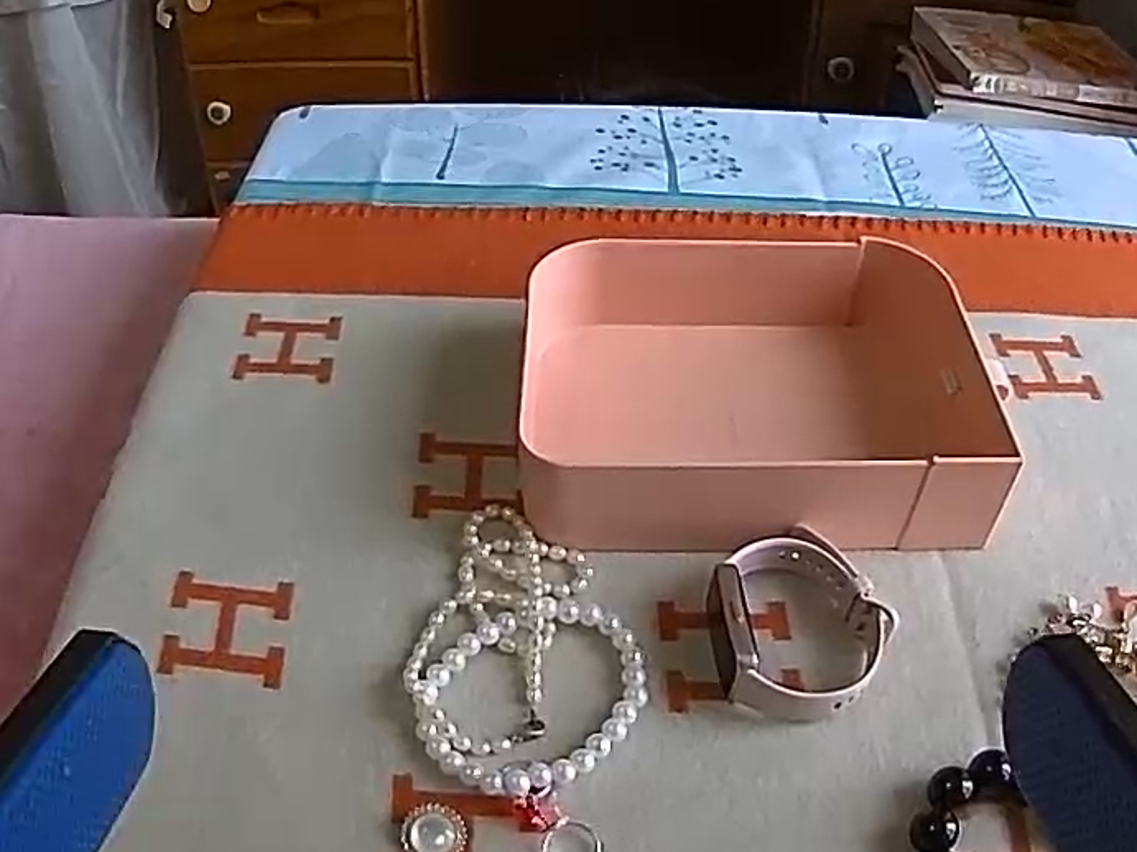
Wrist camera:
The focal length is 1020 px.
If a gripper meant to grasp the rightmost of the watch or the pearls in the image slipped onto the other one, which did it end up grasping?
The pearls

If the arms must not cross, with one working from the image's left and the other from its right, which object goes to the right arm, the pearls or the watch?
The watch

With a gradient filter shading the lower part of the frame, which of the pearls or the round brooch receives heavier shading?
The round brooch

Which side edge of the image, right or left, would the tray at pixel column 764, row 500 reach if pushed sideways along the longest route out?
Left

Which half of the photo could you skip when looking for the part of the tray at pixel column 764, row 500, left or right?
Left

